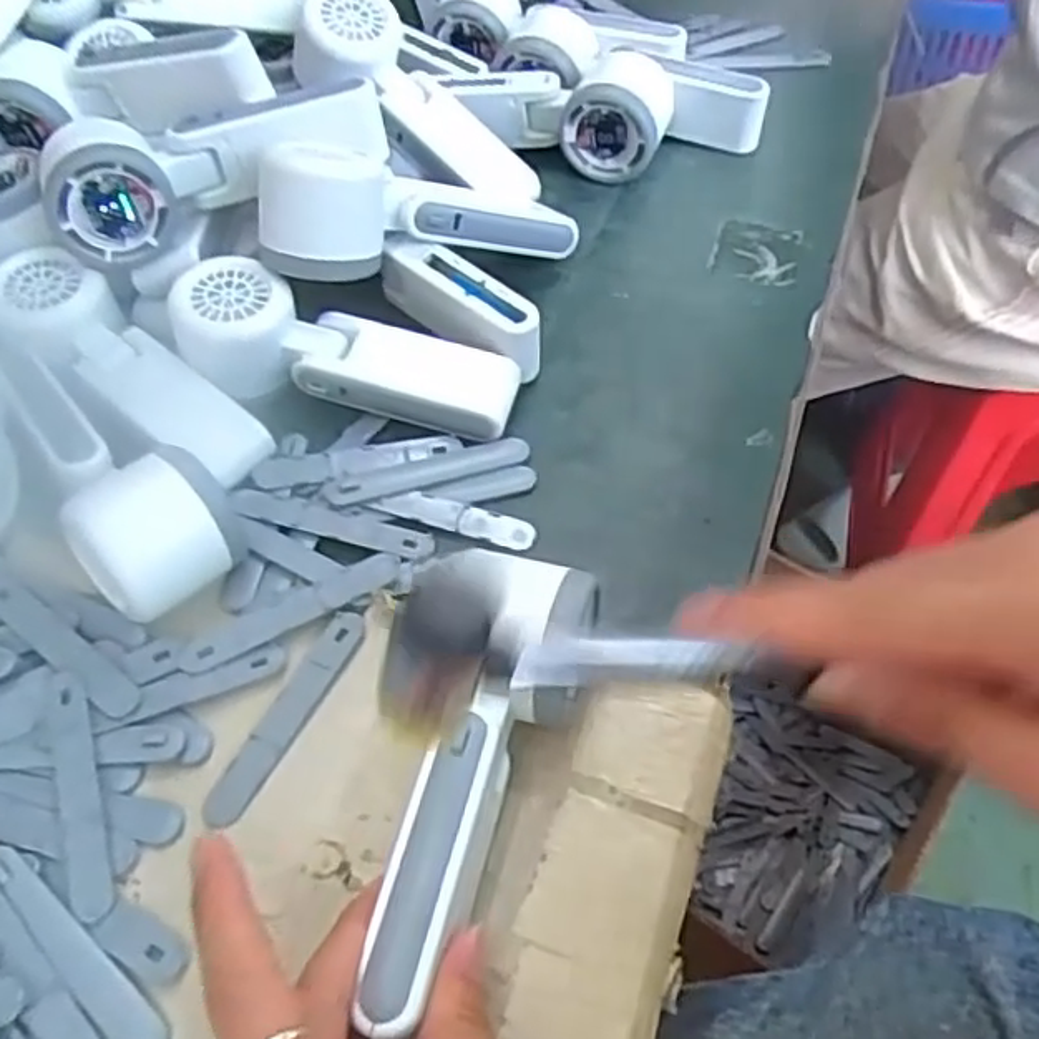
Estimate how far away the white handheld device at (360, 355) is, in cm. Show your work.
Opposite edges: (167, 296), (506, 428)
Actual size ≈ 17.7 cm
Size in pixels = √((506 − 167)² + (428 − 296)²) = 364 px
Focal length ≈ 950 px
Distance from the camera = focal length × actual size / size in pixels = 950 × 17.7 / 364 = 46.2 cm
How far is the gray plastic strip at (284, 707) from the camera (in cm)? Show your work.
Opposite edges: (359, 613), (208, 827)
Actual size ≈ 10.3 cm
Size in pixels = √((359 − 208)² + (827 − 613)²) = 262 px
Distance from the camera = focal length × actual size / size in pixels = 950 × 10.3 / 262 = 37.3 cm
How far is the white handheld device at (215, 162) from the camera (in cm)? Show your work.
Opposite edges: (41, 199), (389, 153)
Actual size ≈ 17.8 cm
Size in pixels = √((389 − 41)² + (199 − 153)²) = 351 px
Distance from the camera = focal length × actual size / size in pixels = 950 × 17.8 / 351 = 48.2 cm
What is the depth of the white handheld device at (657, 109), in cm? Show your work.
Opposite edges: (560, 117), (764, 117)
Actual size ≈ 12.4 cm
Size in pixels = 764 − 560 = 204 px
Distance from the camera = focal length × actual size / size in pixels = 950 × 12.4 / 204 = 57.7 cm
